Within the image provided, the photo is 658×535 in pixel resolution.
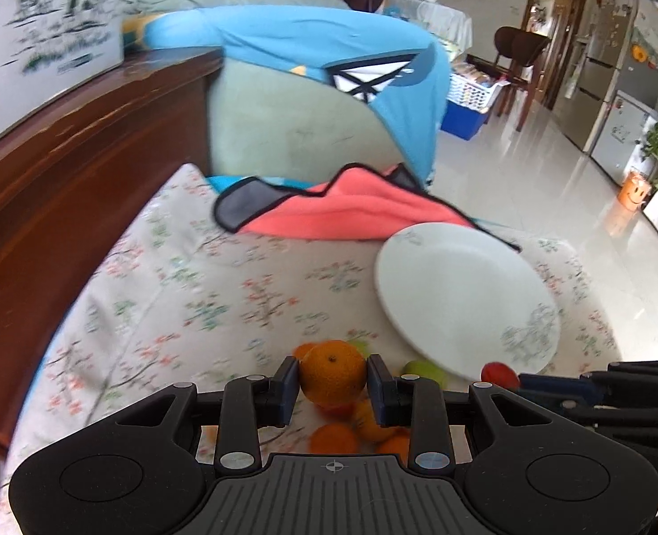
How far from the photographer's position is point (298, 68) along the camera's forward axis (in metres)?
0.354

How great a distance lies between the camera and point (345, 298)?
0.986ft

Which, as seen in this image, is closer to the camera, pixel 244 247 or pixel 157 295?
pixel 157 295

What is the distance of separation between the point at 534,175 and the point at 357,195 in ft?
5.180

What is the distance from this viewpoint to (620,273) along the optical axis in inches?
39.02

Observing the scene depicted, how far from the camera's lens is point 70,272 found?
0.214 metres

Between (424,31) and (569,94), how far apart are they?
337.2cm

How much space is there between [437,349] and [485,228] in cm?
24.1

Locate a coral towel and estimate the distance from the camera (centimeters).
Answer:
(349,211), 35.8 centimeters

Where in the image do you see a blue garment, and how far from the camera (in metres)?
(317, 46), 0.333 metres

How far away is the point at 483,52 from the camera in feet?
8.076

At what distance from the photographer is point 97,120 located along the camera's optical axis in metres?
0.193

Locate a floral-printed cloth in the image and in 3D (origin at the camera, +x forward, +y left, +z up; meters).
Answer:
[192,287], at (0.290, 0.126, -0.018)

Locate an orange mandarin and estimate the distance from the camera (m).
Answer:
(333, 372), 0.134 m

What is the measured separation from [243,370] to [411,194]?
26.8cm

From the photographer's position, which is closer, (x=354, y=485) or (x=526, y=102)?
(x=354, y=485)

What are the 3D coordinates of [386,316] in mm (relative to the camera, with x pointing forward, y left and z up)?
(290, -50, -43)

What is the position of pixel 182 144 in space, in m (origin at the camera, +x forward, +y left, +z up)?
(0.360, 0.179, 0.151)

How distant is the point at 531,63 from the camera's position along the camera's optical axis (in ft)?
5.545

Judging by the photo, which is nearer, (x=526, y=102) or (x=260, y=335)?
(x=260, y=335)

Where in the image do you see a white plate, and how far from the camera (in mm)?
(465, 296), 312 mm

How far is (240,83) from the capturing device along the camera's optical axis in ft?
1.247
